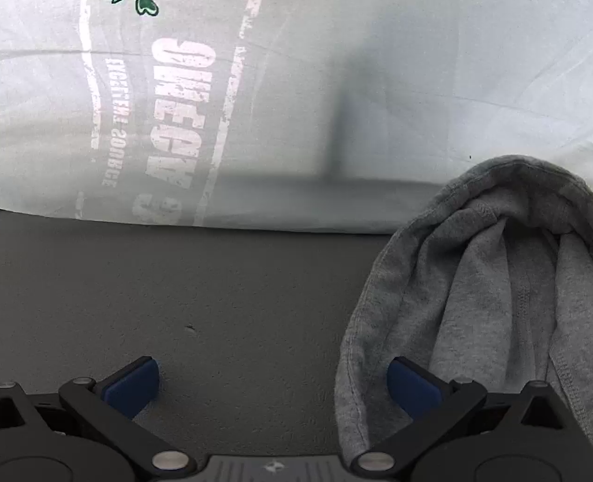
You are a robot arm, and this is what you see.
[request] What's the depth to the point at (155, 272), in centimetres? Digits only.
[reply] 17.4
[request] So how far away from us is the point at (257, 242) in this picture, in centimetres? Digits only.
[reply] 19.3
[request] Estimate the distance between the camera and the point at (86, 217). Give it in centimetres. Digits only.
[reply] 19.1
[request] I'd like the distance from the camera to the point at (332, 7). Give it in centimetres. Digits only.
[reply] 12.5
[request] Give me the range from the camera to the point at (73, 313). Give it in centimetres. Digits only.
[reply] 15.3
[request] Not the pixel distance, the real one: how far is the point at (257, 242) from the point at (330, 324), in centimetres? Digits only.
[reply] 6.3
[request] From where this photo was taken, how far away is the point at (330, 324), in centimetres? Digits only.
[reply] 16.3
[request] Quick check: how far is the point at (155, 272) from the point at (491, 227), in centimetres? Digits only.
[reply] 18.7
